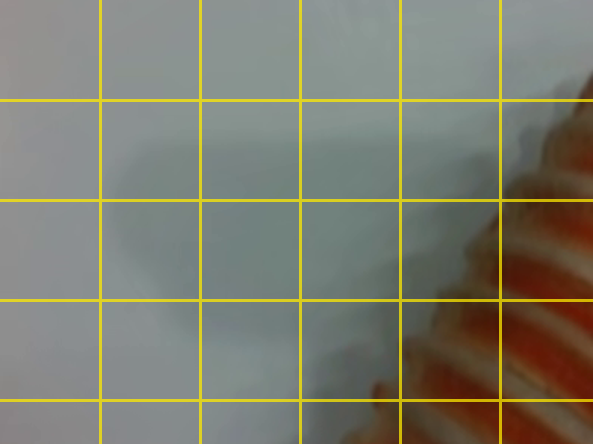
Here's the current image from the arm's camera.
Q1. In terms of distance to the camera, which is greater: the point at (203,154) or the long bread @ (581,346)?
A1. The point at (203,154).

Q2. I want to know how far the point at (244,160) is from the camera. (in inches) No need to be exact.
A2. 10 inches.

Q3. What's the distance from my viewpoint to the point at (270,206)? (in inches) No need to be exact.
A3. 9 inches.

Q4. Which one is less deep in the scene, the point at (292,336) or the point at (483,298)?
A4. The point at (483,298).

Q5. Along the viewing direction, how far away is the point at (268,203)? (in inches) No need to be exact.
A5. 9 inches.

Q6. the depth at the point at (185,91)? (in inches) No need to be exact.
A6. 10 inches.

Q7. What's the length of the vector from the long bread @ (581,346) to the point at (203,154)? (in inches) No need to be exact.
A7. 5 inches.

